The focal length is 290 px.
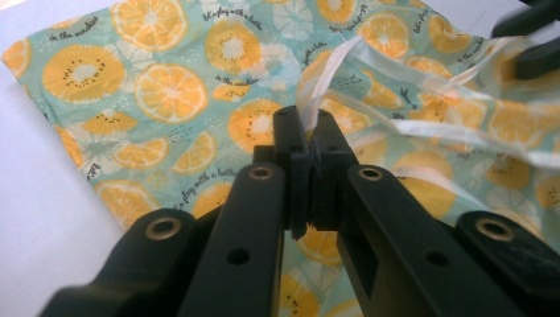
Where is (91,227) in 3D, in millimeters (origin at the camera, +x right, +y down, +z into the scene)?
(-107, 40, 162)

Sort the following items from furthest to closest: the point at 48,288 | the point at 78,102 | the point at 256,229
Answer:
the point at 78,102 > the point at 48,288 > the point at 256,229

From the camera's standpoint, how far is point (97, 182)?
0.542ft

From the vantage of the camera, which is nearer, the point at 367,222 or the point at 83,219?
the point at 367,222

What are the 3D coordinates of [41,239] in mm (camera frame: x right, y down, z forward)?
(-130, 45, 155)

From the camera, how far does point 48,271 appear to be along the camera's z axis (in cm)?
14.9

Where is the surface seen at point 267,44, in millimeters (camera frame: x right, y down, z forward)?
(-9, -96, 240)

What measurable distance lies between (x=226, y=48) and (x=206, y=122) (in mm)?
72

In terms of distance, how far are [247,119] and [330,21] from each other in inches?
5.28

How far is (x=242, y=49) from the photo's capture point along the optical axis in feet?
0.764

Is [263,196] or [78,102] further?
[78,102]

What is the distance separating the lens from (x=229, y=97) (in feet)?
0.692

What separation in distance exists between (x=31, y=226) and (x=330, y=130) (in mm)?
172

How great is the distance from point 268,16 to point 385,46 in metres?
0.109

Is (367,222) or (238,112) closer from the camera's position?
(367,222)

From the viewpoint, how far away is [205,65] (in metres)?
0.220

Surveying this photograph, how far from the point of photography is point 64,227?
0.524ft

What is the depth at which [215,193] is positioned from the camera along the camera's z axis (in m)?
0.176

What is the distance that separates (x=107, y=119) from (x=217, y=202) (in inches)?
3.68

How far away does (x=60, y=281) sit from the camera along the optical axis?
0.483 feet

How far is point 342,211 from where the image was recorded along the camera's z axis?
0.283 feet

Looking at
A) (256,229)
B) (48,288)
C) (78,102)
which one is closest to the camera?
(256,229)

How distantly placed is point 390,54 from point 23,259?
299mm
